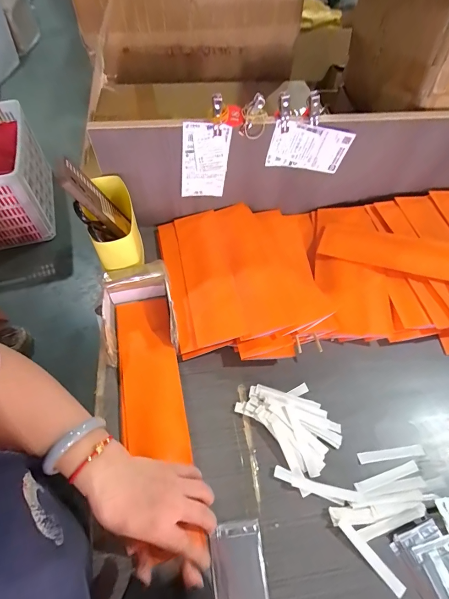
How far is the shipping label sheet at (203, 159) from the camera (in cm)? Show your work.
Opposite edges: (207, 122), (206, 196)
True size ~ 12.4 cm
Size in pixels = sqrt((207 - 206)**2 + (196 - 122)**2) = 74 px
Focal length ~ 310 px
Distance from the camera = focal length * true size / size in pixels = 310 * 12.4 / 74 = 51.9 cm
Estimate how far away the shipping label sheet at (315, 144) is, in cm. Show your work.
Opposite edges: (270, 139), (345, 155)
True size ~ 12.8 cm
Size in pixels = sqrt((345 - 270)**2 + (155 - 139)**2) = 77 px
Distance from the camera = focal length * true size / size in pixels = 310 * 12.8 / 77 = 51.5 cm
